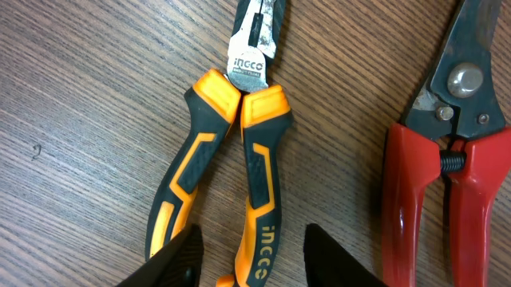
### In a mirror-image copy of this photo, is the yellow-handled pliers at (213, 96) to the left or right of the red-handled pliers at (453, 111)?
Right.

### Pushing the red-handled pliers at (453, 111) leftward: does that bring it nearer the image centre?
Yes.

